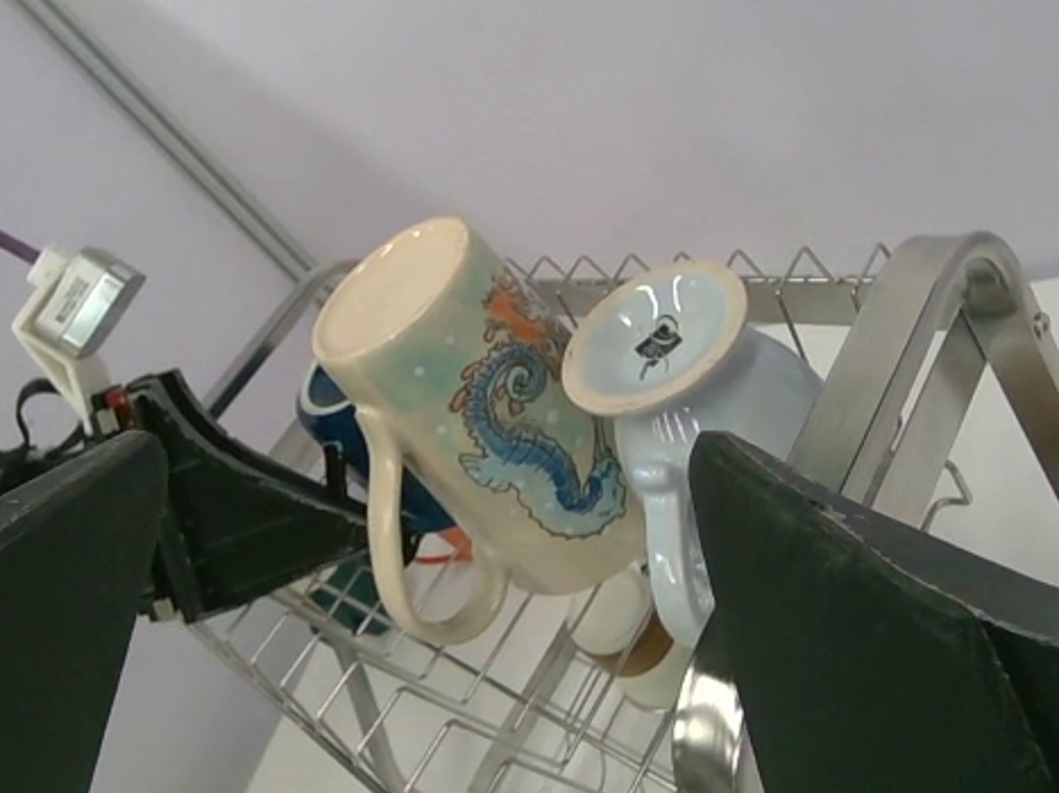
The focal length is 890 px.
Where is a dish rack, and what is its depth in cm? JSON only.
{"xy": [500, 742], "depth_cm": 72.0}
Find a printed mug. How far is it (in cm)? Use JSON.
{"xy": [443, 350], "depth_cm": 30.2}
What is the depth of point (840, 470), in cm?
22.5
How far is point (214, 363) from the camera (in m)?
1.024
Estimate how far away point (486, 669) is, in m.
0.785
